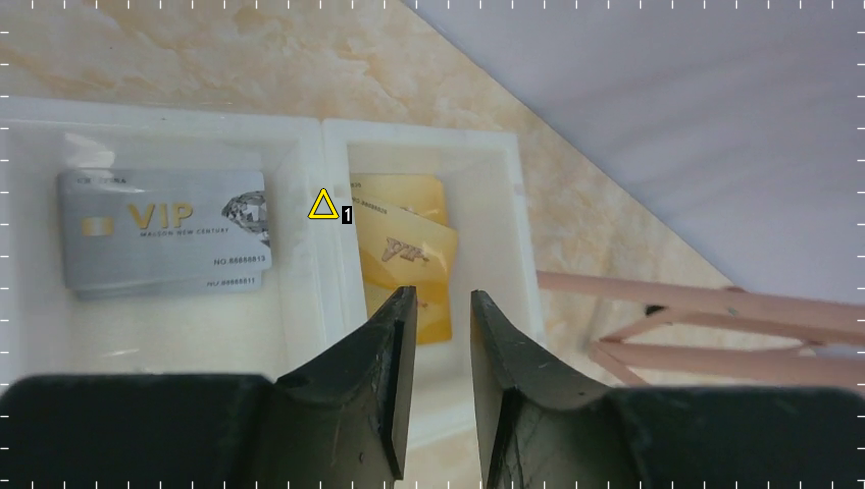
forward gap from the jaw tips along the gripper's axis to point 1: 63 mm.
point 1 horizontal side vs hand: Left.
